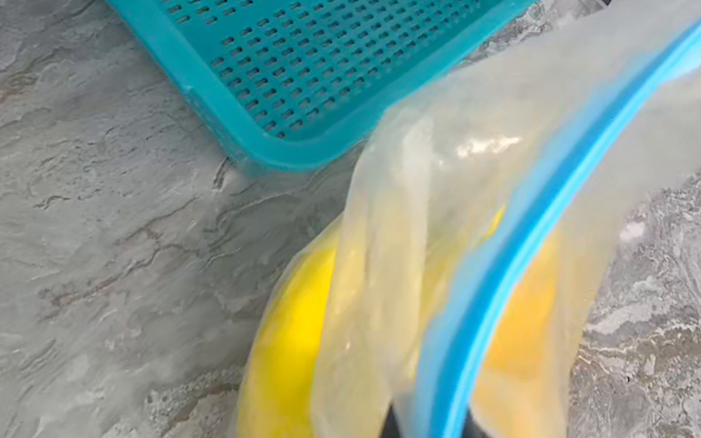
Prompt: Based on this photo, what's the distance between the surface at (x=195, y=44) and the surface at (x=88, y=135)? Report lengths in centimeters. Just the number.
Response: 8.6

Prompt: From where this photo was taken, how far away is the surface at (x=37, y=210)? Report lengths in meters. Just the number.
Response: 0.339

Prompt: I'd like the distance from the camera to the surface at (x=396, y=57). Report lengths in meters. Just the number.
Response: 0.447

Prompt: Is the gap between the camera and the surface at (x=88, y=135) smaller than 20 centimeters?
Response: No

